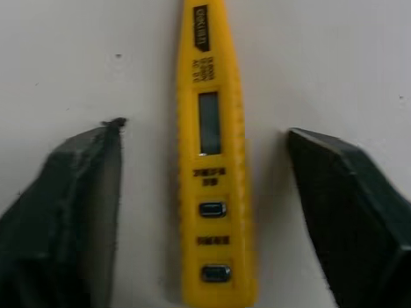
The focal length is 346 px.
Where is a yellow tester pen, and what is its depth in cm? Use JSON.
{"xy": [211, 133], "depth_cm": 8.7}
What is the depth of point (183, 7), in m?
0.097
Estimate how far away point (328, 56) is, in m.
0.097
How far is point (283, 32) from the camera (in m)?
0.098
